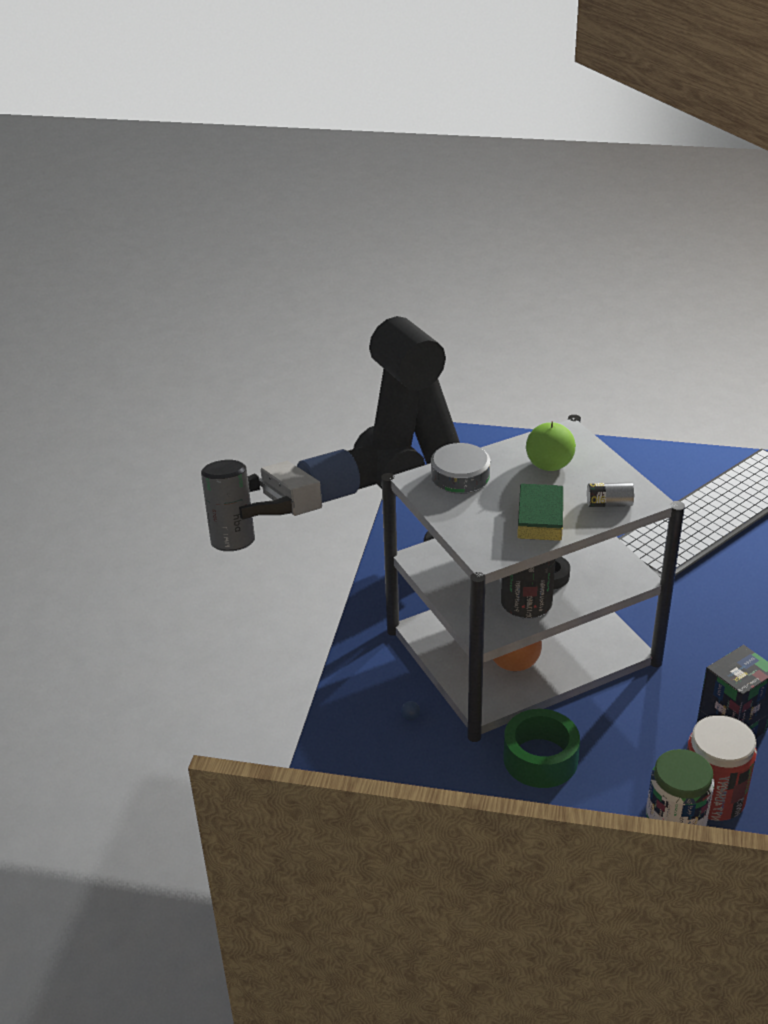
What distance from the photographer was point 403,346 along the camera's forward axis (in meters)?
1.829

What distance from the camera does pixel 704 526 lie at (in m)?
2.186

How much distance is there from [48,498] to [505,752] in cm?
238.8

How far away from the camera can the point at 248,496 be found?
6.033 ft

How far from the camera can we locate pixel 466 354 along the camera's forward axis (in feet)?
14.524

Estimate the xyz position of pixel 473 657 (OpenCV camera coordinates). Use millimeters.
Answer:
(122, 199, 1724)

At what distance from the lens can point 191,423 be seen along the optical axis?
412.1 centimetres

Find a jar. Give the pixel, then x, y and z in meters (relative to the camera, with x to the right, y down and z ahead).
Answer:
[680,788], at (0.371, 0.346, 1.582)

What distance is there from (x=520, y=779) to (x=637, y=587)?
0.329 m

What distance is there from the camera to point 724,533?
2.166 meters

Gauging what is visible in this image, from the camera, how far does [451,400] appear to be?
13.742 feet

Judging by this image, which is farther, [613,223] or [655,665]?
[613,223]

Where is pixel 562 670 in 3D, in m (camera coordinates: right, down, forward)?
(0.270, 0.240, 1.911)

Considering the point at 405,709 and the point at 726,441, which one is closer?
the point at 405,709

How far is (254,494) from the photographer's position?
12.458ft

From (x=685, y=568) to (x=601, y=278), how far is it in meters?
2.952

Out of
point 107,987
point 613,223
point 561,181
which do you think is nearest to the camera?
point 107,987

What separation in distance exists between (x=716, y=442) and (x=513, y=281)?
1.254 m
